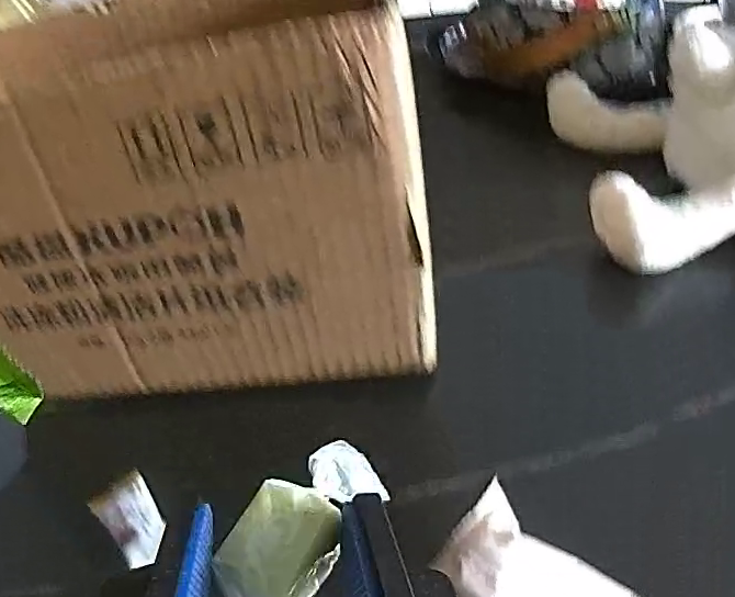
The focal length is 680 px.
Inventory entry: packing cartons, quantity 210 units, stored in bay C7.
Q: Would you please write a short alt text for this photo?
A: A gripper reaches toward small packets on a dark surface, near a cardboard box and a white plush-like object.
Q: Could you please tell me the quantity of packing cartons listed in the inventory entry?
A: The entry lists 210 units of packing cartons.
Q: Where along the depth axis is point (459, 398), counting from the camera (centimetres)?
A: roughly 27.8 centimeters
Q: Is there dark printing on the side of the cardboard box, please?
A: Yes, there is.
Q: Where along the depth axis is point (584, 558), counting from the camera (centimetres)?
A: roughly 21.6 centimeters
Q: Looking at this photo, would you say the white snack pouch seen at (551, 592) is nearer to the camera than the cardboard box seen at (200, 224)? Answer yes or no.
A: yes
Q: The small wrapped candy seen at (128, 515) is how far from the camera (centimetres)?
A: roughly 24.0 centimeters
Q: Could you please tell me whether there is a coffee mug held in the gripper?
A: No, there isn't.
